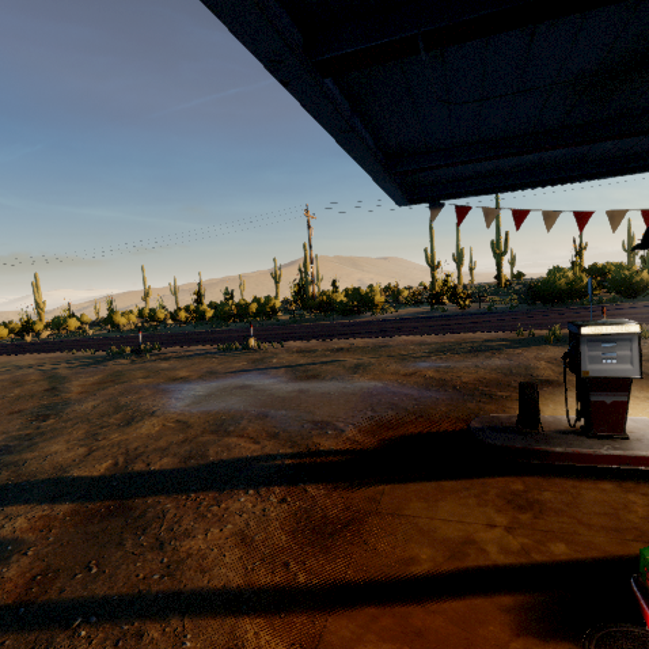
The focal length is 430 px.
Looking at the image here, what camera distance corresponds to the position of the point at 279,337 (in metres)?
21.1

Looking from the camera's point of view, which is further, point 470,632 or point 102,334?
point 102,334

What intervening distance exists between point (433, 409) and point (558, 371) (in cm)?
385

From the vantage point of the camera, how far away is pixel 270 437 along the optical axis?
7.45m

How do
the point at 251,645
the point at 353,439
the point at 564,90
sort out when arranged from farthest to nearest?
the point at 353,439 → the point at 564,90 → the point at 251,645

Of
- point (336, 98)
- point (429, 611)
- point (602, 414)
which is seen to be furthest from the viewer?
point (602, 414)

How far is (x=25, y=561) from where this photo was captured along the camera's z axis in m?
4.19

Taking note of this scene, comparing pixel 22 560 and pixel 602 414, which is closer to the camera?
pixel 22 560

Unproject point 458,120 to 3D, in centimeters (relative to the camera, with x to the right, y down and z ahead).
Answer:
(154, -238, 521)

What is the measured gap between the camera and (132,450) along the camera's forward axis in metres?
7.25

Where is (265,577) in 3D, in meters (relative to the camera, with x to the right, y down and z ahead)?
(-0.53, 2.25, 3.79)

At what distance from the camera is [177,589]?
3659mm

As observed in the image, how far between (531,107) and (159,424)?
8.09 metres

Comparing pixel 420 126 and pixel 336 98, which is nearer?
pixel 336 98

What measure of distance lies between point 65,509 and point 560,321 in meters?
17.8

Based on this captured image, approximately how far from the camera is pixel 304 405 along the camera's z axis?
9.25m

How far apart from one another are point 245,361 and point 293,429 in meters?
7.99

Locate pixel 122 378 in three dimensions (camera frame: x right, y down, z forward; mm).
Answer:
(-6946, 1858, 14503)

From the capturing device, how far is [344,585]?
3.64m

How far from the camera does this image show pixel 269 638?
10.3 feet

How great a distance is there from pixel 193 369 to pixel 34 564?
34.9ft

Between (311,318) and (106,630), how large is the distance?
91.6ft

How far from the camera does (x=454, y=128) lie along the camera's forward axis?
216 inches
